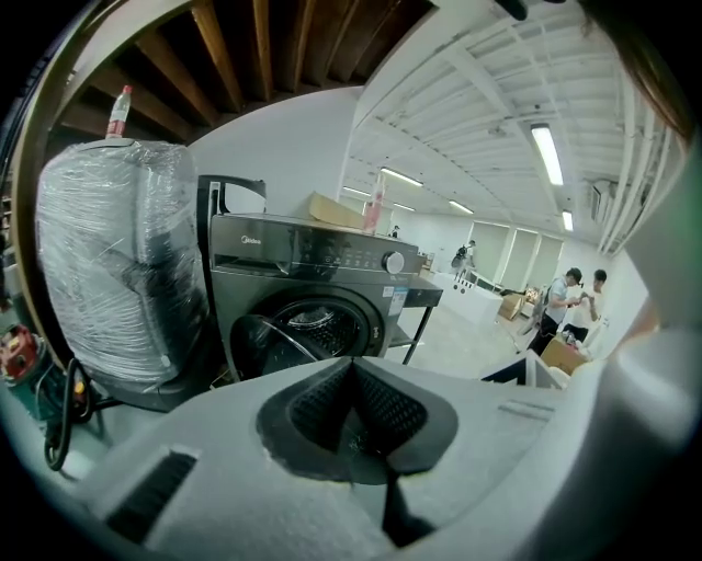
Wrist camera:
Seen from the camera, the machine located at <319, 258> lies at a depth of 40 cm.
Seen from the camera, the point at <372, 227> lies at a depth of 56 cm.
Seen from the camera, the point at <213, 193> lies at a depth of 86 cm.
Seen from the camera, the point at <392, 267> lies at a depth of 47 cm.
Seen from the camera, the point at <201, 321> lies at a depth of 65 cm.
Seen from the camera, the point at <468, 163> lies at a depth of 238 cm.
